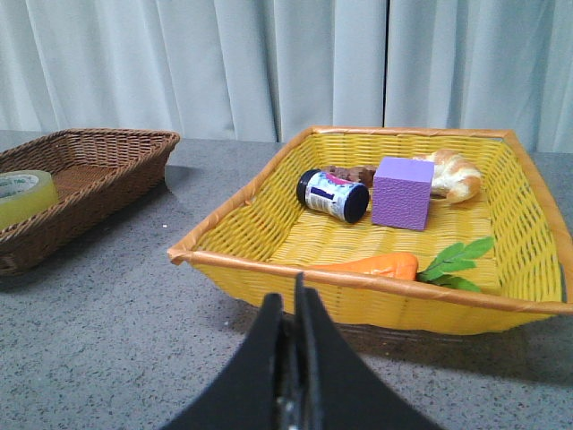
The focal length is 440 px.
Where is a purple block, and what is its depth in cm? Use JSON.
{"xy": [402, 193], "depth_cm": 47.5}
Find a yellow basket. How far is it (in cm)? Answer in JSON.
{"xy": [358, 287], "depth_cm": 29.8}
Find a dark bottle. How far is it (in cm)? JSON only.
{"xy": [331, 193], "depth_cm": 50.0}
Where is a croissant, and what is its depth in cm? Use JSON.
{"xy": [454, 175], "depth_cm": 52.4}
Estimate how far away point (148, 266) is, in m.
0.473
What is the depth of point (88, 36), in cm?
86.4
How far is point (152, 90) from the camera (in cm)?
88.0
